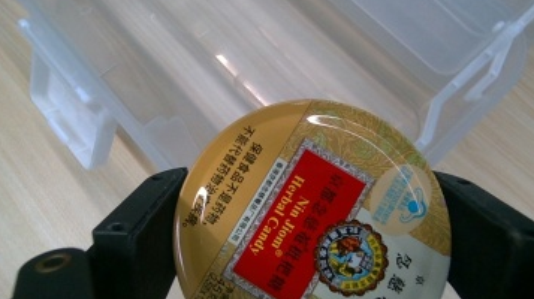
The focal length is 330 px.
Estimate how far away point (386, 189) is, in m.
0.078
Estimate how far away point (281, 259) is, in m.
0.075
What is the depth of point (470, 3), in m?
0.308
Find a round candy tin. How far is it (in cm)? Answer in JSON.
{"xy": [313, 227], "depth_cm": 7.7}
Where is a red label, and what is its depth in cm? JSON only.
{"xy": [319, 193], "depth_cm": 7.8}
